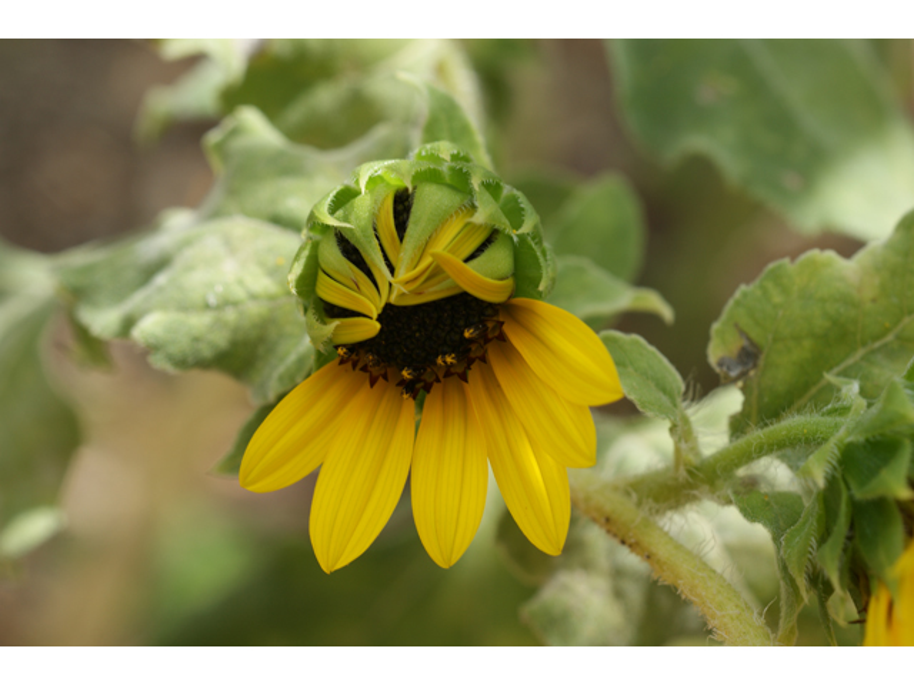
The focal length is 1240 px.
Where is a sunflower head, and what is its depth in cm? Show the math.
Pixel: (427, 340)
Opposite edges: (436, 143), (436, 562)
Size in pixels = 562 - 143 = 419 px
Real size ≈ 6.5 cm
Distance = focal length * real size / size in pixels = 1240 * 6.5 / 419 = 19.2 cm
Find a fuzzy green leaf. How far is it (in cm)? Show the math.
Pixel: (200, 298)
Opposite edges: (66, 267), (303, 327)
Size in pixels = sqrt((303 - 66)^2 + (327 - 267)^2) = 244 px
Real size ≈ 4.5 cm
Distance = focal length * real size / size in pixels = 1240 * 4.5 / 244 = 22.9 cm
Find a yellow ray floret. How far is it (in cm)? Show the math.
Pixel: (449, 474)
Opposite edges: (446, 567), (450, 377)
Size in pixels = sqrt((450 - 446)^2 + (567 - 377)^2) = 190 px
Real size ≈ 3.0 cm
Distance = focal length * real size / size in pixels = 1240 * 3.0 / 190 = 19.6 cm
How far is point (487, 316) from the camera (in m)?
0.20
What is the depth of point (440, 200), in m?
0.19
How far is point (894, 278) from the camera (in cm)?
21.3
